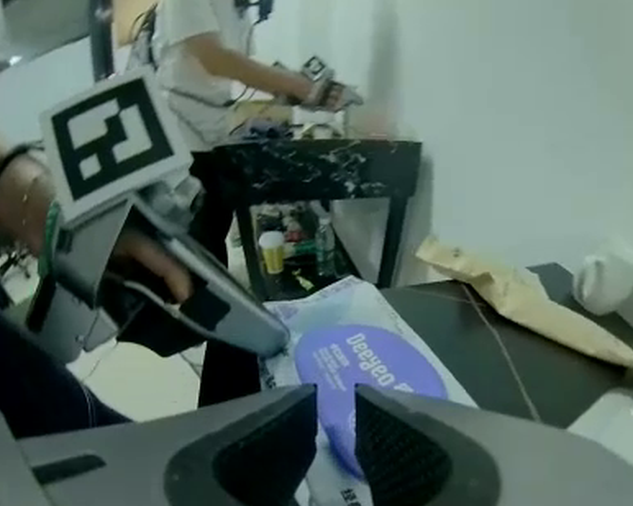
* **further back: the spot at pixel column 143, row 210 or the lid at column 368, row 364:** the lid at column 368, row 364
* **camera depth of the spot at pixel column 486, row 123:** 38.4 cm
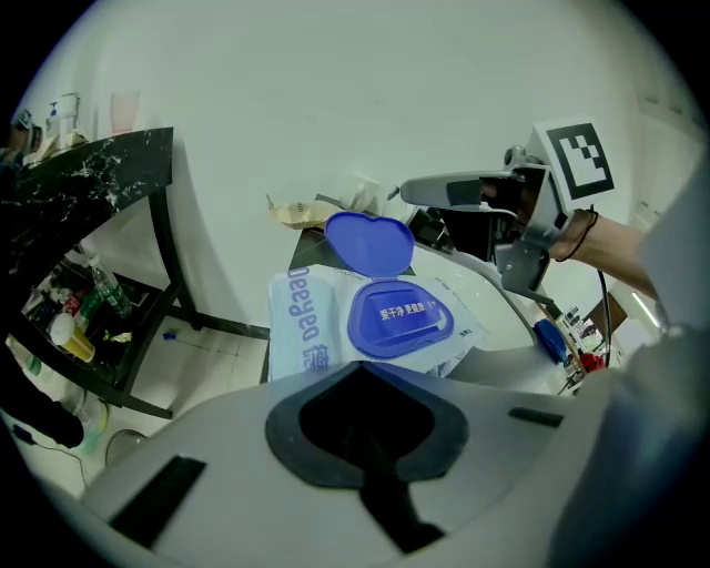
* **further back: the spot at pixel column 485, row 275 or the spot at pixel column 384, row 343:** the spot at pixel column 485, row 275
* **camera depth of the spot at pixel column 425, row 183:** 13.2 cm
